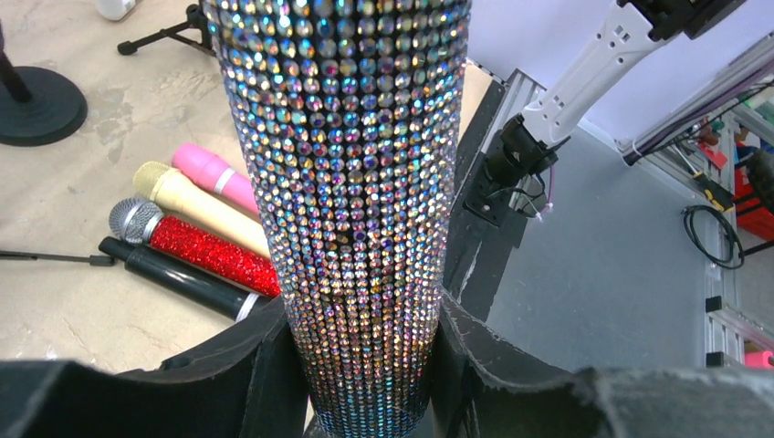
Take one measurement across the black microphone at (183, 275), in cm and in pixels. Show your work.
True size ~ 3.1 cm
Endpoints: (176, 292), (188, 265)
Apparent size = sqrt((188 - 176)**2 + (292 - 265)**2) = 30 px
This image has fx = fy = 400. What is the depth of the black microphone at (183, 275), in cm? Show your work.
Distance from the camera = focal length * true size / apparent size = 400 * 3.1 / 30 = 41.3 cm
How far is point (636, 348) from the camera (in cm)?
62.3
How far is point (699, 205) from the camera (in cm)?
83.4
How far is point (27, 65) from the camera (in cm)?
48.9
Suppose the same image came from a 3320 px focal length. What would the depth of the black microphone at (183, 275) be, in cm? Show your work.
Distance from the camera = focal length * true size / apparent size = 3320 * 3.1 / 30 = 343.1 cm
